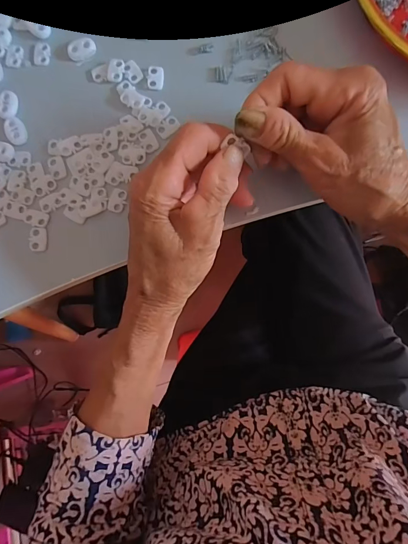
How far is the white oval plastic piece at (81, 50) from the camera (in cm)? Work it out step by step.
Edge pixels: (66, 49), (96, 49)
Real size ≈ 2.3 cm
Size in the image = 96 - 66 = 30 px
Focal length ≈ 350 px
Depth = focal length · real size / size in the image = 350 · 2.3 / 30 = 26.8 cm
